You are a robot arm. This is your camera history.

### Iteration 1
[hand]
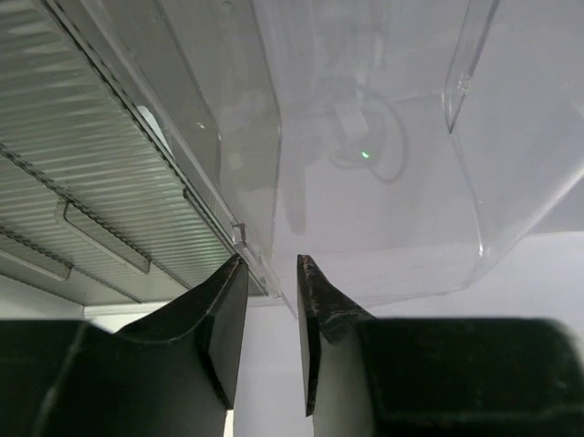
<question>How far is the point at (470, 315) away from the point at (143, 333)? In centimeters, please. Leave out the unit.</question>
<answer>76.6</answer>
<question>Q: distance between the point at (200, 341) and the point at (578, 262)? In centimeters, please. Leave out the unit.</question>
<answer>89.7</answer>
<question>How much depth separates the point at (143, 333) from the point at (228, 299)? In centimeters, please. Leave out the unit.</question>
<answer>3.3</answer>

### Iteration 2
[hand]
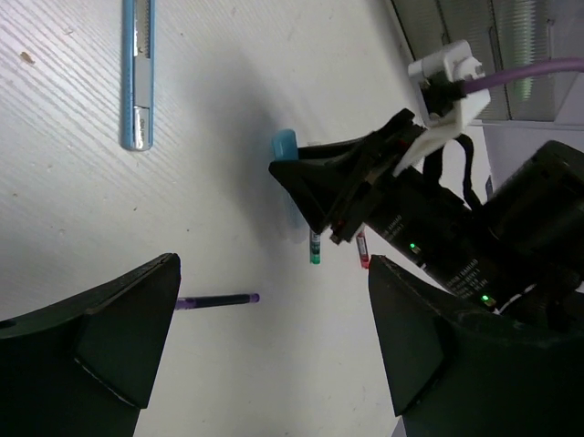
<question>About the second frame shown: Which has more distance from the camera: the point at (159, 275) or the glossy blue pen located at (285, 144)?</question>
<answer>glossy blue pen located at (285, 144)</answer>
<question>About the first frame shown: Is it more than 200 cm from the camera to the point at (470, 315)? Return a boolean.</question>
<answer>False</answer>

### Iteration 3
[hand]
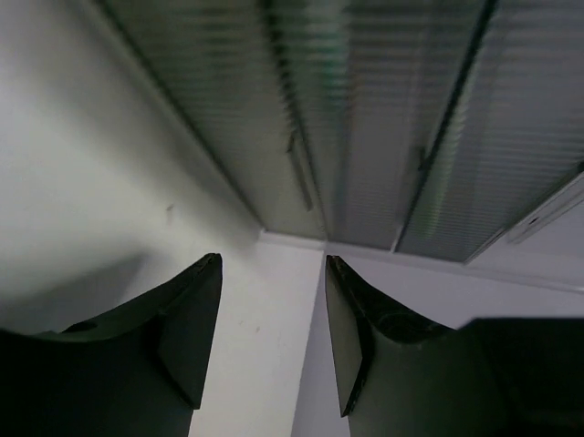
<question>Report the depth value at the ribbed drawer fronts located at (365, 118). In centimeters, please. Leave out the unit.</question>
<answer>12.5</answer>
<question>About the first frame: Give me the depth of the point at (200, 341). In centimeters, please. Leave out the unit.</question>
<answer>7.1</answer>
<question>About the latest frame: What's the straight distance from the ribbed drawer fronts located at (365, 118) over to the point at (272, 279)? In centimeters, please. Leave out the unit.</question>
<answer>27.4</answer>

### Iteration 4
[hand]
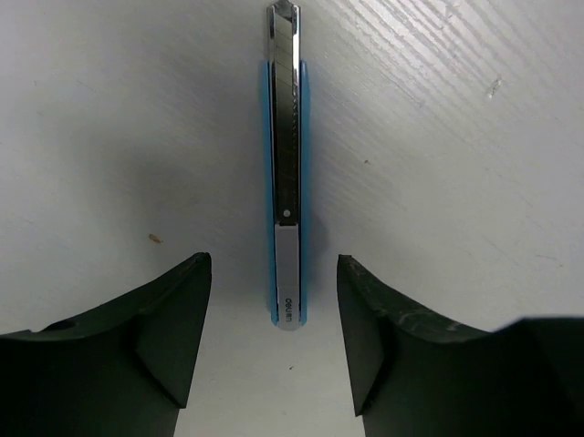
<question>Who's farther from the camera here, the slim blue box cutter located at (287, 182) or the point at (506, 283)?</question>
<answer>point at (506, 283)</answer>
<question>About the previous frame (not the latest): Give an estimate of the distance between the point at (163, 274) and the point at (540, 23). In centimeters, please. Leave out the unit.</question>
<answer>16.5</answer>
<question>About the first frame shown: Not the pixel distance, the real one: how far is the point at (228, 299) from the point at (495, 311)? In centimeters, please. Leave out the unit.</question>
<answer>75.7</answer>
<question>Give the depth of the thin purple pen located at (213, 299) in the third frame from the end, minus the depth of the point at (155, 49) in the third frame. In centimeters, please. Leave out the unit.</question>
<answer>21.5</answer>
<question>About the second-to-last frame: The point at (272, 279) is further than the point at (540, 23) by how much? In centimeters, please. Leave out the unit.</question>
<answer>29.8</answer>
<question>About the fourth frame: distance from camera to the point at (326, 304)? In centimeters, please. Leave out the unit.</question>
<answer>18.4</answer>
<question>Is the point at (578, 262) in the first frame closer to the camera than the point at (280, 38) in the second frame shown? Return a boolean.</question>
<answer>False</answer>
